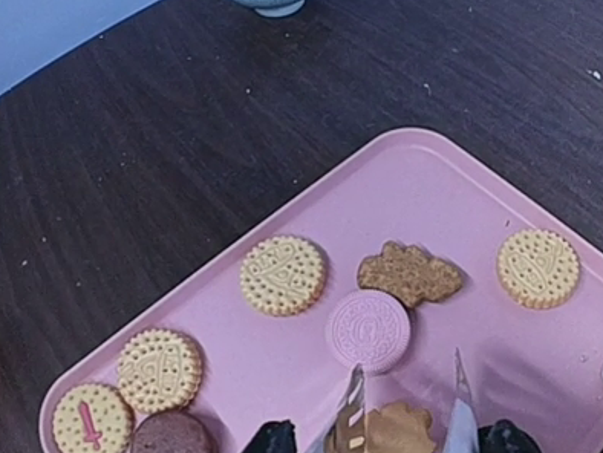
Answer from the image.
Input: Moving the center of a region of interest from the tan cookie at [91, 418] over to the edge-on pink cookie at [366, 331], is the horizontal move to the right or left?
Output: right
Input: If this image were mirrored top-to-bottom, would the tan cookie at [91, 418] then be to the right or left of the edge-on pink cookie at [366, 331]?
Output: left
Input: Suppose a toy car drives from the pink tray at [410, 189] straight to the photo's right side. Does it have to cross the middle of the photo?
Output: no
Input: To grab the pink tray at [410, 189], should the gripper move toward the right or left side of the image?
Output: right
